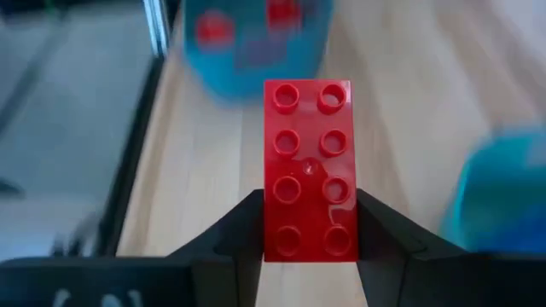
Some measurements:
<question>Estimate the camera's range to the spot at 142,179. Use a full sentence.</question>
<answer>From the viewpoint of this photo, the spot at 142,179 is 24.2 cm away.</answer>
<question>What's the range from the camera to the spot at 432,138? Use a full sentence.</question>
<answer>The camera sees the spot at 432,138 at a depth of 22.9 cm.</answer>
<question>For this image, determine the depth of the spot at 244,68. Use a full sentence.</question>
<answer>The image puts the spot at 244,68 at a depth of 24.6 cm.</answer>
<question>Which is nearest the camera out of the spot at 434,240 and the spot at 205,141? Use a full sentence.</question>
<answer>The spot at 434,240 and the spot at 205,141 differ in depth, and the closer of them is the spot at 434,240.</answer>
